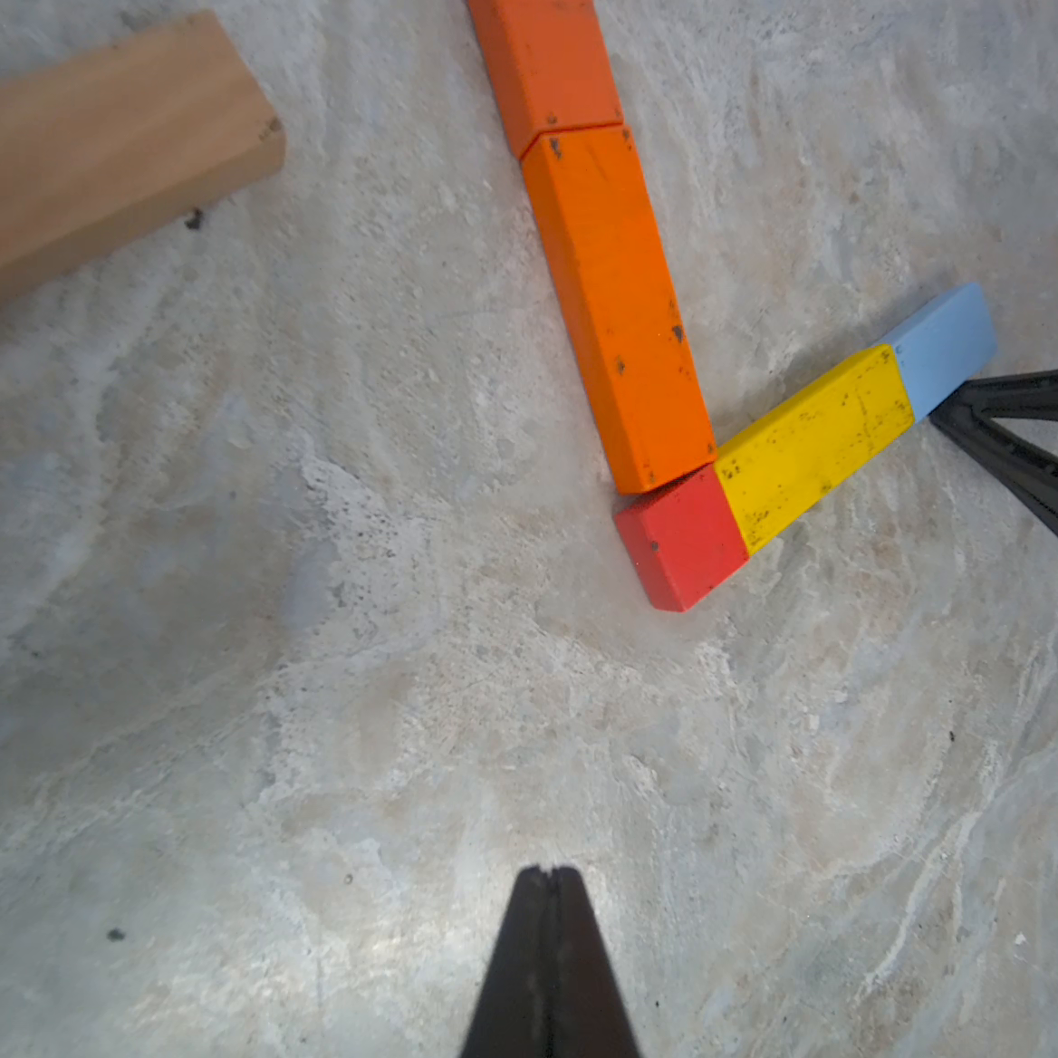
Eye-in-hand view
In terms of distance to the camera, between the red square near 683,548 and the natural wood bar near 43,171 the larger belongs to the red square.
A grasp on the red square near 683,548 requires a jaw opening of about 3 centimeters.
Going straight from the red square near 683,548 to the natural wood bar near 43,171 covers 16 centimeters.
